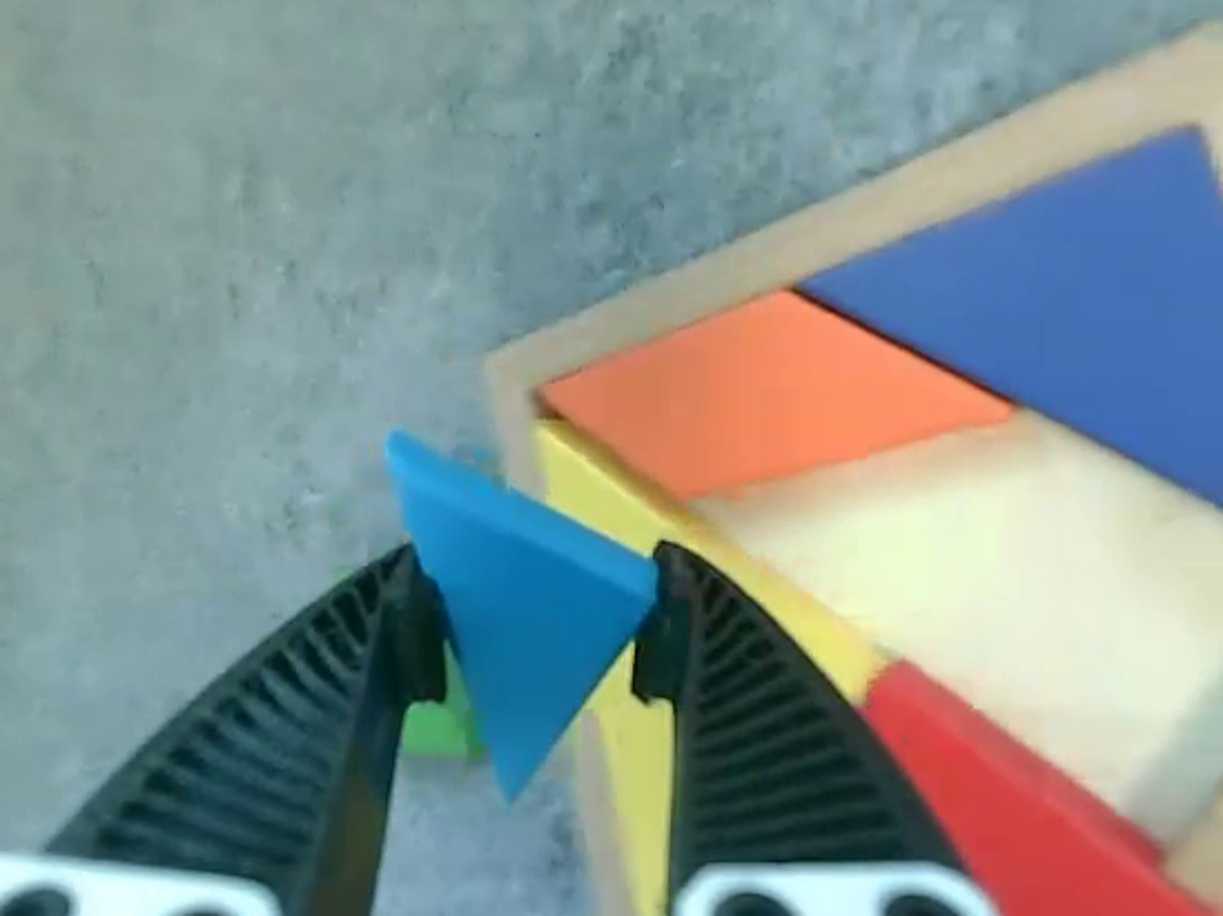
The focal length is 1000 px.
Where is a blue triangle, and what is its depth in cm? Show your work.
Position in the image: (546, 598)
Edge pixels: (448, 617), (628, 551)
Size in the image = √((628 − 448)² + (617 − 551)²) = 192 px
Real size ≈ 2.3 cm
Distance from the camera = focal length × real size / size in the image = 1000 × 2.3 / 192 = 12.0 cm
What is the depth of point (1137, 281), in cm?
11.2
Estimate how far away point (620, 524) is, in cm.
16.1
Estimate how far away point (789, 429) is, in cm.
14.1
